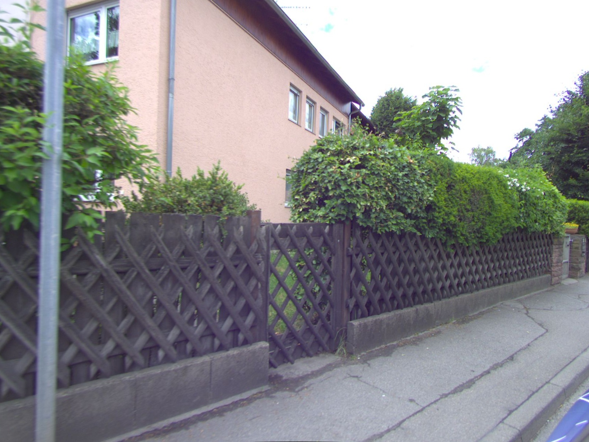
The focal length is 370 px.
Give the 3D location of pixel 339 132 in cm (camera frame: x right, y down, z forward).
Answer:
(50, -93, 398)

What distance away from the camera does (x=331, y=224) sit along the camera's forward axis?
139 inches

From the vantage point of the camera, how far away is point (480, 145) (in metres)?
76.1

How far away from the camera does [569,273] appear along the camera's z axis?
28.0 feet

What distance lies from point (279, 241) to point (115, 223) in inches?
52.5

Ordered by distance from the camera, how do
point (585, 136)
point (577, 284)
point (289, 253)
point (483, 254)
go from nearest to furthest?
point (289, 253) → point (483, 254) → point (577, 284) → point (585, 136)

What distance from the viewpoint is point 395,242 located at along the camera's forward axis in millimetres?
4086

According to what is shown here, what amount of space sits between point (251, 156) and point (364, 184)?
6288 mm

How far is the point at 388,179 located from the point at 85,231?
2.80m

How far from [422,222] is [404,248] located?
356 mm

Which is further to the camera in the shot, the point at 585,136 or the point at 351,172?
the point at 585,136

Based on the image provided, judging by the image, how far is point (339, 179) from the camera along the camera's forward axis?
3.58 m

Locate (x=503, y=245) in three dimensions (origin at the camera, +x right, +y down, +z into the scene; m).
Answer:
(3.39, 0.39, 5.90)

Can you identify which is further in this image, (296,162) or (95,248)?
(296,162)

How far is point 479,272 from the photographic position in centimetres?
533

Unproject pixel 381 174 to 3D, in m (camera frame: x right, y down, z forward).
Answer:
(0.90, -0.46, 3.74)

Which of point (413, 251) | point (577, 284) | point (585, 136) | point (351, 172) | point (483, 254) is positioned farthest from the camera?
point (585, 136)

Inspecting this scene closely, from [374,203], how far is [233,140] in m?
5.76

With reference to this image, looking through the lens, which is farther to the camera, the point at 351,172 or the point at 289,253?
the point at 289,253

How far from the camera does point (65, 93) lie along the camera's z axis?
204 cm

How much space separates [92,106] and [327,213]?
217 cm

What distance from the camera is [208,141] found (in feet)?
26.0

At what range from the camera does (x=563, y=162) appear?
11.0 metres
